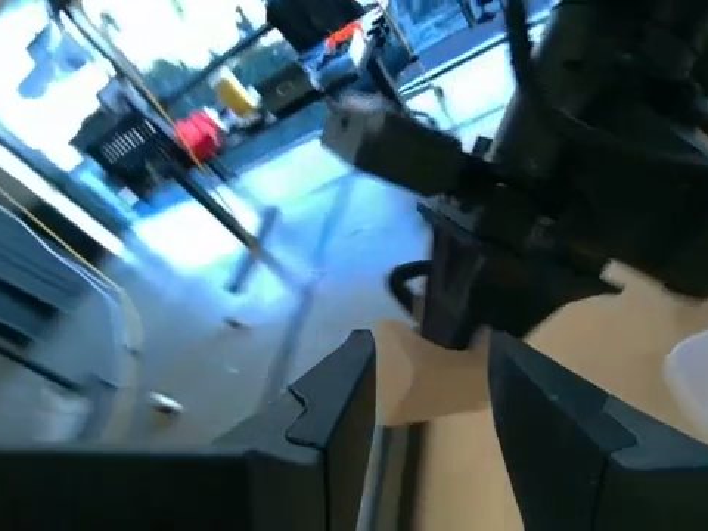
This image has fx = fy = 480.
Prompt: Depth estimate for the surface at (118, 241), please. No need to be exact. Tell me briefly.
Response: 4.8 m or so.

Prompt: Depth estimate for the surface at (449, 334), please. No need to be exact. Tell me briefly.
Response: 0.2 m or so.

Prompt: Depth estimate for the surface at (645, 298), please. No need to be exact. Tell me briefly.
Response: 0.4 m or so.

